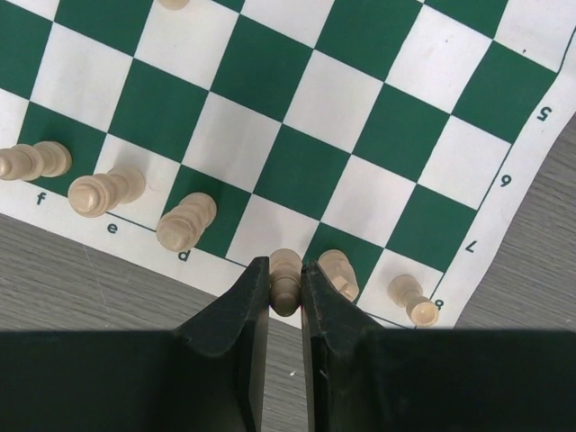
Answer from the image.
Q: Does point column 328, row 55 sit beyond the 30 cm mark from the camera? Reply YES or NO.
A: NO
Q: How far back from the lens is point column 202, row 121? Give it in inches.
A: 7.3 in or so.
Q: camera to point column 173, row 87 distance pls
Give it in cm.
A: Depth: 18.1 cm.
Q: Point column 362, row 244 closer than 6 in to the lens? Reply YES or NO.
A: NO
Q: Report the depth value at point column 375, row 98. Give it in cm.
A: It's about 18.7 cm away.
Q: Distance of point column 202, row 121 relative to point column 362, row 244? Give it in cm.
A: That's roughly 10.0 cm.
